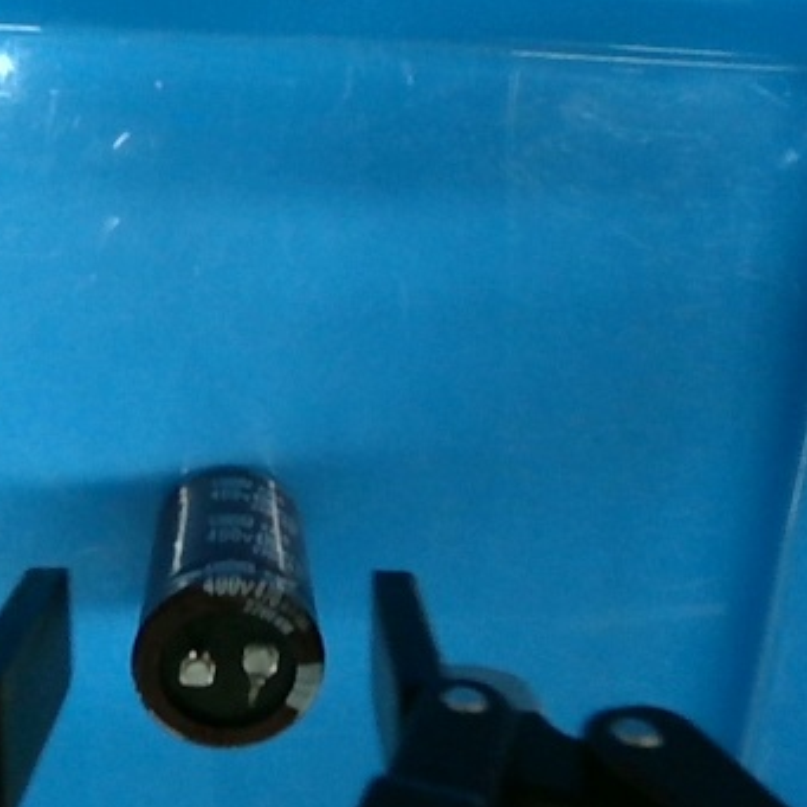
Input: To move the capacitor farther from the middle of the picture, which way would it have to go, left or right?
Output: Left.
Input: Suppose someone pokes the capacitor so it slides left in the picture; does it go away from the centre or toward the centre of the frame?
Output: Away from the centre.
